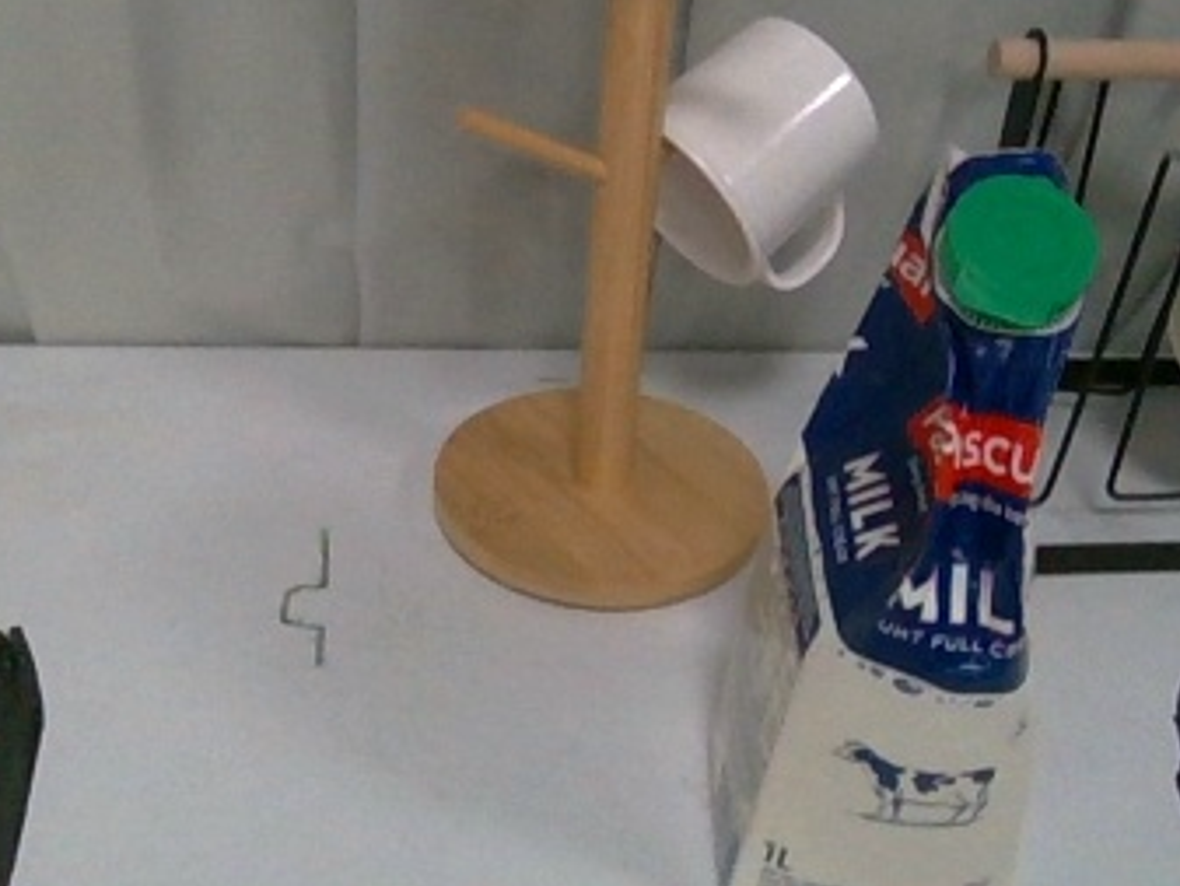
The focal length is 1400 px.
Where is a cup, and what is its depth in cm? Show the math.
Location: (772, 120)
Opposite edges: (715, 279), (804, 28)
Apparent size = sqrt((804 - 715)^2 + (279 - 28)^2) = 266 px
Physical size: about 9.1 cm
Distance = focal length * physical size / apparent size = 1400 * 9.1 / 266 = 47.9 cm
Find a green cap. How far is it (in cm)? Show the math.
Location: (1020, 250)
Opposite edges: (960, 198), (1069, 307)
Apparent size = sqrt((1069 - 960)^2 + (307 - 198)^2) = 154 px
Physical size: about 3.1 cm
Distance = focal length * physical size / apparent size = 1400 * 3.1 / 154 = 28.2 cm
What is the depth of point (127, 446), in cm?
56.6
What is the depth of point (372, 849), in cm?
39.9
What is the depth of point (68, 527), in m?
0.522
